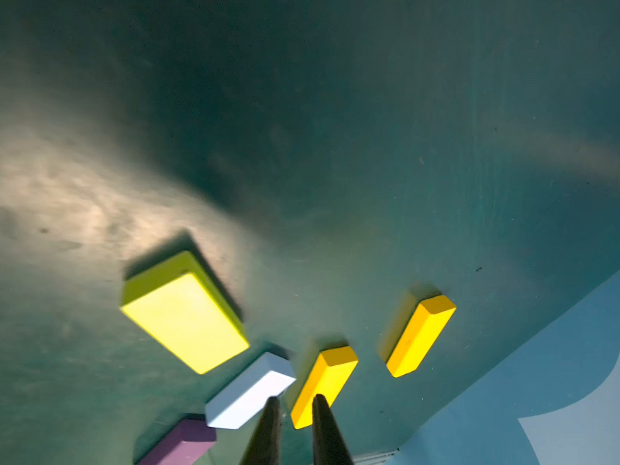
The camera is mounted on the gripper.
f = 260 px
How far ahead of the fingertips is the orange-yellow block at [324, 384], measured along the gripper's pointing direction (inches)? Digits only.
3.0
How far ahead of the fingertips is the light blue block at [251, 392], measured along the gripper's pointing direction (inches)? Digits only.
2.0
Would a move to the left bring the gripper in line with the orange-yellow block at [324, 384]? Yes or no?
No
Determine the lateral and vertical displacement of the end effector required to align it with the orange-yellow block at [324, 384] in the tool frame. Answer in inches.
0.9 right, 3.9 down
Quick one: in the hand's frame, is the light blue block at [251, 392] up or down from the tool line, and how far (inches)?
2.8 down
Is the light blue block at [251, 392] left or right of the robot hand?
left
